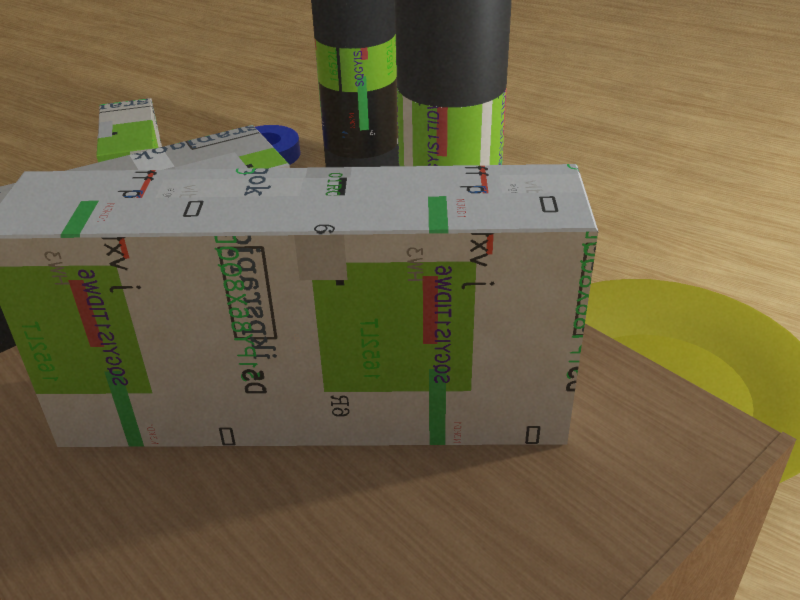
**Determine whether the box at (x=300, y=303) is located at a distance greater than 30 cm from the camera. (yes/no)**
No

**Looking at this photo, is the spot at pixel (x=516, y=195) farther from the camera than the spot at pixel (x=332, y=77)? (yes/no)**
No

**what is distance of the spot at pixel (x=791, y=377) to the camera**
~59.1 cm

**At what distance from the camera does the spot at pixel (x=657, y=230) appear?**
~77.3 cm

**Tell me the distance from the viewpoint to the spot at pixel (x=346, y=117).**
~78.8 cm

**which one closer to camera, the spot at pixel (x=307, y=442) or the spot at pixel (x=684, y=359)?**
The spot at pixel (x=307, y=442)

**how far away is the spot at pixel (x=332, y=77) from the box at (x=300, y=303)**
~55.0 cm

